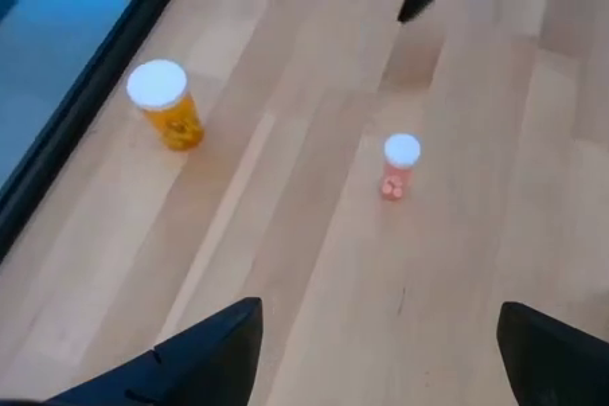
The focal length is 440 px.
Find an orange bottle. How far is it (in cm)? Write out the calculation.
Location: (157, 89)
Endpoints: (150, 62), (177, 150)
Span in pixels = √((177 − 150)² + (150 − 62)²) = 92 px
Physical span ≈ 7.4 cm
Depth = focal length × physical span ÷ span in pixels = 440 × 7.4 ÷ 92 = 35.4 cm
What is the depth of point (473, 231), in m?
0.37
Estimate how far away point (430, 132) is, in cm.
40.4
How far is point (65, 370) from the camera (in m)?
0.32
